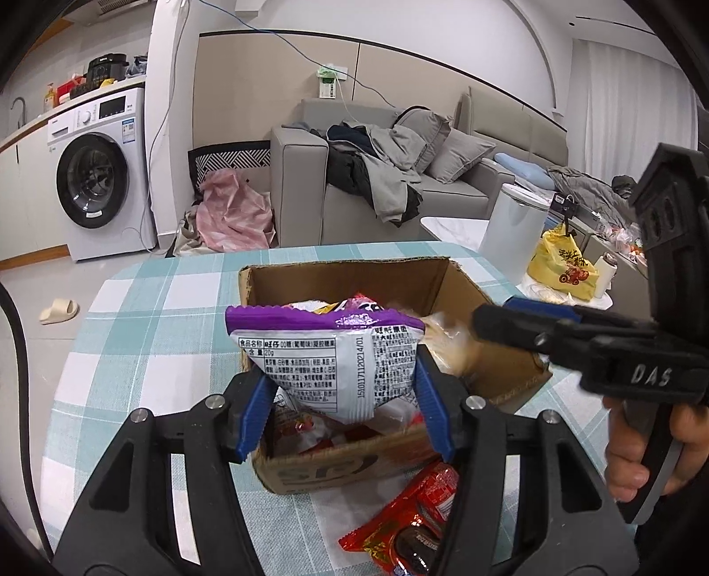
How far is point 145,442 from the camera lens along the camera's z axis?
1.96 inches

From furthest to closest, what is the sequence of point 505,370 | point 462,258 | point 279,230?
point 279,230 → point 462,258 → point 505,370

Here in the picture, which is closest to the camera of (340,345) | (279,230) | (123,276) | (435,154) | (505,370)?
(340,345)

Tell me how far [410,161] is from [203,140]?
4.237 feet

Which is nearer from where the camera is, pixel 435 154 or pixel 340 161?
pixel 340 161

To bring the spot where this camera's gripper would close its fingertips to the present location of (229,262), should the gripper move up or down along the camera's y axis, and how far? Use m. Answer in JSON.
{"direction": "up", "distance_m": 0.058}

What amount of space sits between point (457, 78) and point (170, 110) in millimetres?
2015

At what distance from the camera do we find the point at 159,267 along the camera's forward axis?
362mm

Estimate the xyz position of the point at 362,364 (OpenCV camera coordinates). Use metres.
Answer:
(0.006, 0.032, 0.097)

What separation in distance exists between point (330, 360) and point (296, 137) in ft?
4.00

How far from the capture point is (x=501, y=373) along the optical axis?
0.19 meters

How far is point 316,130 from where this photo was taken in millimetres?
1363

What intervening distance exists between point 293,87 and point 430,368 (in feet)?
6.01

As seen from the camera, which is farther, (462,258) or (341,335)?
(462,258)

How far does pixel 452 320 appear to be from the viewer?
25.8cm

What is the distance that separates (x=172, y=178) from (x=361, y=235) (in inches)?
38.62

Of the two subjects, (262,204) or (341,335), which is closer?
(341,335)

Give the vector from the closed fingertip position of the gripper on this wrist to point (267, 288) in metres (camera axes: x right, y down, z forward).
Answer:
(-0.066, -0.025, 0.092)

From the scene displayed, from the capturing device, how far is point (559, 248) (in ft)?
2.16

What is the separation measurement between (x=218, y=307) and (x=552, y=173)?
8.588ft

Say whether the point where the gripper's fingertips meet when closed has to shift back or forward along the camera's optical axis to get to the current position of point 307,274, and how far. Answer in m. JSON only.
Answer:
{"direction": "forward", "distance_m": 0.096}

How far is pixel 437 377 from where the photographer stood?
9.4 centimetres

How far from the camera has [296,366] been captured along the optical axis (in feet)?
0.30

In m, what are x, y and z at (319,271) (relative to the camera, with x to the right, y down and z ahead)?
(-0.022, -0.005, 0.228)

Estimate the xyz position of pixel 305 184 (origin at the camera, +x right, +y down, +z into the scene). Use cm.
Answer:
(-16.9, -37.6, 106.6)

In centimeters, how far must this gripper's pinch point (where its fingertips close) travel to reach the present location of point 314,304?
8.3

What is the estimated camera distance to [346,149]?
1.19 metres
